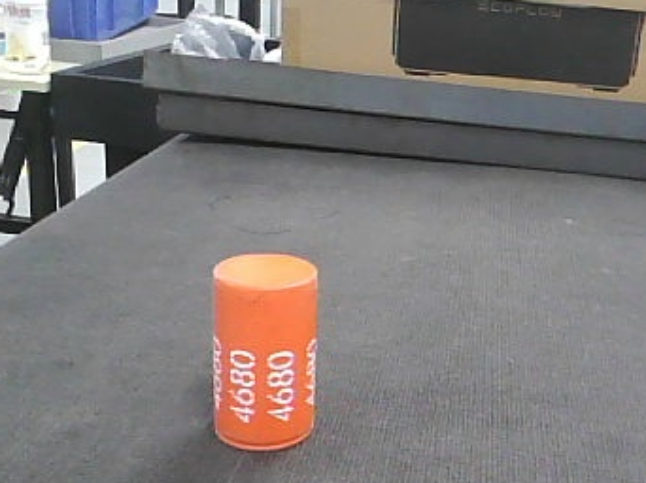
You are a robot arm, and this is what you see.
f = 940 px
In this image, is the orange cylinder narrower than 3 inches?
yes
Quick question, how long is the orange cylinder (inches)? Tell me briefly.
That's around 3.4 inches.
